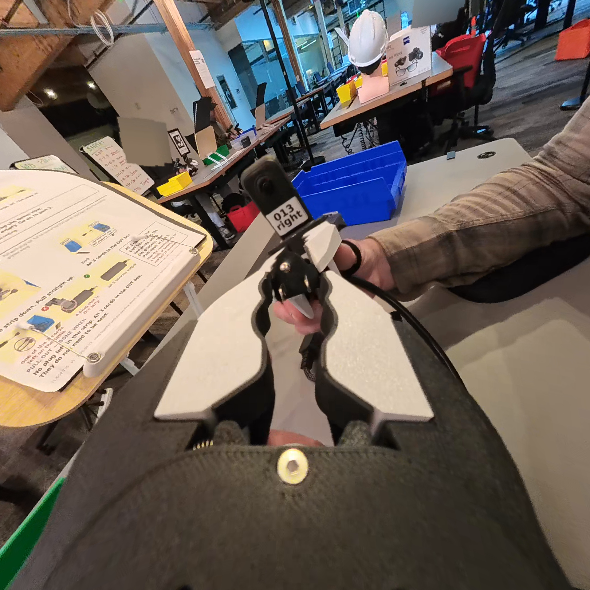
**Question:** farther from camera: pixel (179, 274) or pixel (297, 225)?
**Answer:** Pixel (179, 274) is more distant.

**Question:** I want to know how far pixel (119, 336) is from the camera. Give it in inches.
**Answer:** I'd estimate 11.0 in.

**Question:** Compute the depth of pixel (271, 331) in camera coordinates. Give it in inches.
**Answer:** The camera is 17.8 in from pixel (271, 331).

